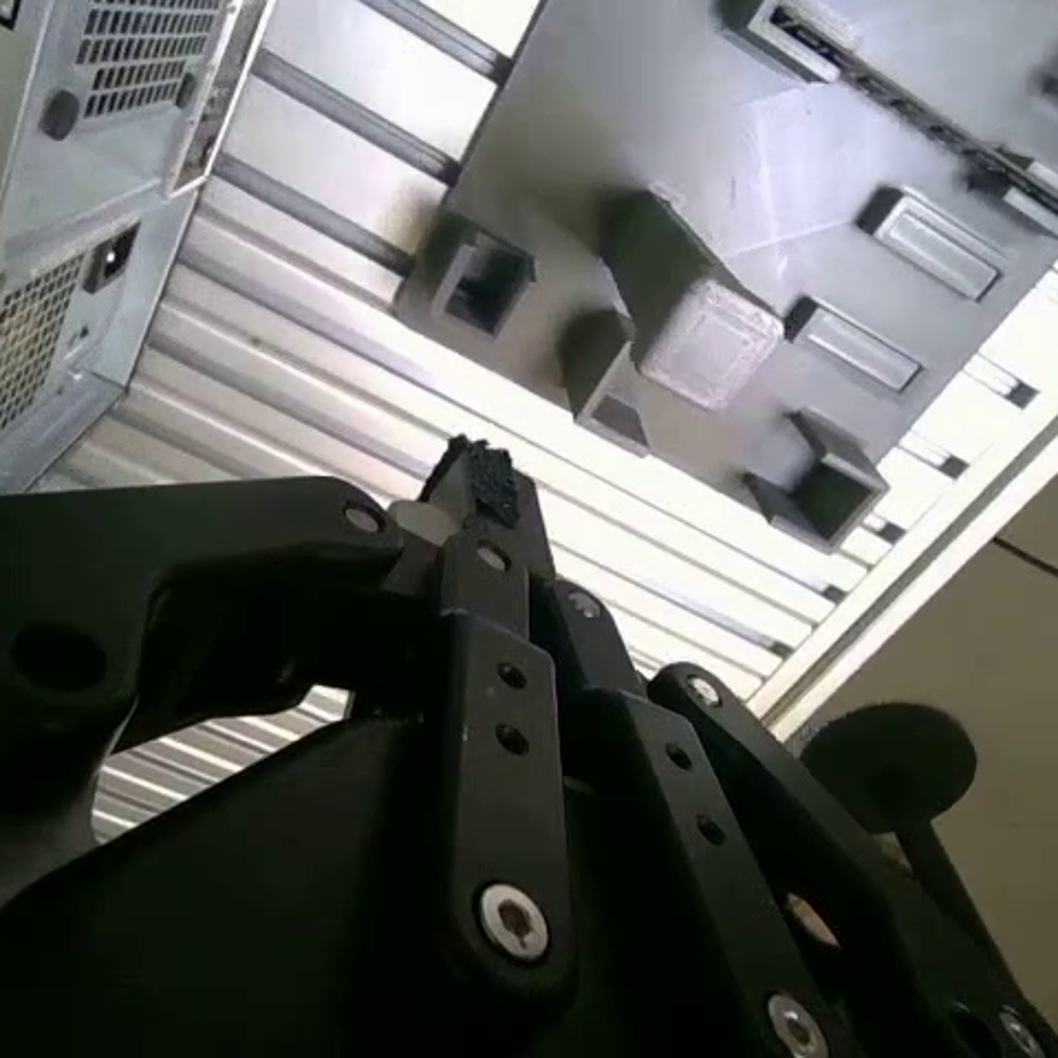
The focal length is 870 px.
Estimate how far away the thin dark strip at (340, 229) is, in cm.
32.6
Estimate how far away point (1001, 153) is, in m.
0.306
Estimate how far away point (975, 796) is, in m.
1.627
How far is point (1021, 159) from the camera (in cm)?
29.9
